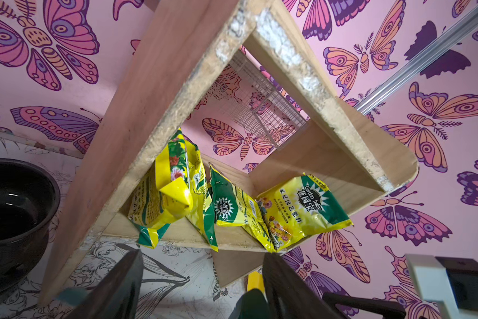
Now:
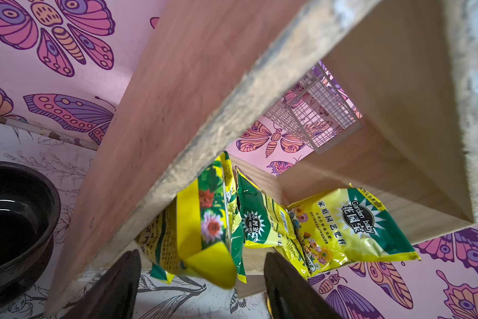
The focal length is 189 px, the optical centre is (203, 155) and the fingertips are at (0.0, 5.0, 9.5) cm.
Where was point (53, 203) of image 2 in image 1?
[54, 192]
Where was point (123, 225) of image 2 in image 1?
[119, 185]
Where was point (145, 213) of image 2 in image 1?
[135, 174]
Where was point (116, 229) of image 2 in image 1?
[114, 190]
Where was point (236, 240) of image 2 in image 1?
[208, 217]
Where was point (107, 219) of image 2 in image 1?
[106, 189]
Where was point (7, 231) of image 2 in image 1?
[8, 222]
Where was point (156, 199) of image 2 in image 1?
[142, 162]
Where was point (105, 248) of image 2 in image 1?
[104, 210]
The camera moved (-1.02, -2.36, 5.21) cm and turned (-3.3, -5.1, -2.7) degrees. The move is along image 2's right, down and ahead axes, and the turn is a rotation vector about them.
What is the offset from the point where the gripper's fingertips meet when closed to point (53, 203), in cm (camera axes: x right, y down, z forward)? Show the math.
In image 1: (54, 192)
Lens distortion: small
Without the rotation = (54, 192) rotated by (3.3, 5.1, 2.7) degrees = (79, 173)
Shift in y = 173 − 203 = -30 px
Pixels from centre = 173 − 155 = 18 px
Depth = (focal length × move down − pixels from centre × move ahead) / shift = (189 × (-2.36) − 18 × 5.21) / (-30) = (-446.04 − 93.78) / (-30) = -539.82 / (-30) = 18.0 cm
Right of the camera ≈ -14.3 cm
Down from the camera ≈ 4.3 cm
From the fingertips = (right, down, depth) − fingertips = (-14.3, 4.3, 18.0) − (0.0, 5.0, 9.5) = (-14.3, -0.7, 8.5) cm
Would closing now pinch that exact spot? no
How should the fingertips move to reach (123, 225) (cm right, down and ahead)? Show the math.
In image 1: (119, 185)
Lens distortion: small
Without the rotation = (119, 185) rotated by (3.3, 5.1, 2.7) degrees = (138, 170)
Shift in y = 170 − 225 = -55 px
Pixels from centre = 170 − 155 = 15 px
Depth = (focal length × move down − pixels from centre × move ahead) / shift = (189 × (-2.36) − 15 × 5.21) / (-55) = (-446.04 − 78.15) / (-55) = -524.19 / (-55) = 9.5 cm
Right of the camera ≈ -4.0 cm
Down from the camera ≈ 3.3 cm
From the fingertips = (right, down, depth) − fingertips = (-4.0, 3.3, 9.5) − (0.0, 5.0, 9.5) = (-4.0, -1.7, 0.0) cm
Would closing now pinch that exact spot? maybe
